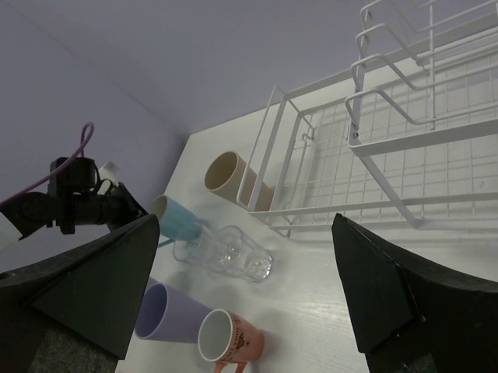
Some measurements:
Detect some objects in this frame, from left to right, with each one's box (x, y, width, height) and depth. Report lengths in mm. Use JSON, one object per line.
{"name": "purple cup", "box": [135, 283, 77, 60], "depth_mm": 459}
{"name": "clear glass mug", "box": [174, 223, 99, 59], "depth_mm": 620}
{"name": "orange mug", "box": [198, 309, 67, 64], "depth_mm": 462}
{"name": "beige cup", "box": [205, 152, 69, 59], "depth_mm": 610}
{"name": "white wire dish rack", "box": [246, 0, 252, 236], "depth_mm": 210}

